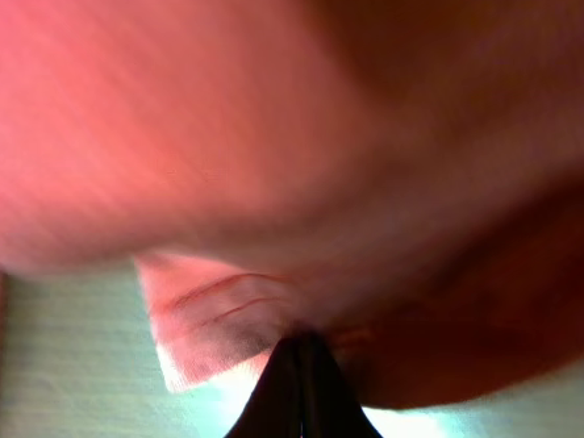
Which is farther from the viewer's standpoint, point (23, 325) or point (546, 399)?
point (23, 325)

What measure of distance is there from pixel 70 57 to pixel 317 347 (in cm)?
7.8

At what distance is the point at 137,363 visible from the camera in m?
0.11

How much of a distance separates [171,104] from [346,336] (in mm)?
65

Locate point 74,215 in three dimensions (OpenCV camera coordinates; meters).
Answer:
(-0.049, -0.001, 0.097)

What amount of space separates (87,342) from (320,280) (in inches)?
2.42

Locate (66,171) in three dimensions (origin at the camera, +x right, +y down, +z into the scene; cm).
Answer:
(-5.0, -1.0, 9.5)

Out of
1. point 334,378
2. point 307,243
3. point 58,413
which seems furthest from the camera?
point 58,413

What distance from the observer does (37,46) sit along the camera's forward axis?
3.42 inches

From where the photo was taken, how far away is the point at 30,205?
3.87 inches

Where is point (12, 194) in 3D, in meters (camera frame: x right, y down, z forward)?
(-0.064, -0.006, 0.098)

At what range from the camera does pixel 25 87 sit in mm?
90

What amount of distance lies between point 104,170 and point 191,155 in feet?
0.07

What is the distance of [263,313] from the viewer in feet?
0.33

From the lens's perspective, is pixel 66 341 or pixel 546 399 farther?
pixel 66 341

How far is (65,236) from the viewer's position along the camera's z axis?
0.10 m

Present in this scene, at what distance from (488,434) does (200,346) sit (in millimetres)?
67

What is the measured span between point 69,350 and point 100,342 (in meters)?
0.01

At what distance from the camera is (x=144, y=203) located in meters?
0.09

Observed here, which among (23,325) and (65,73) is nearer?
(65,73)

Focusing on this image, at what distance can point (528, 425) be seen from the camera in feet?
0.29

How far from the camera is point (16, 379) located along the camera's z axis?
0.382ft

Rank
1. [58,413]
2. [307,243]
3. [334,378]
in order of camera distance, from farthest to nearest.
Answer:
[58,413] → [307,243] → [334,378]
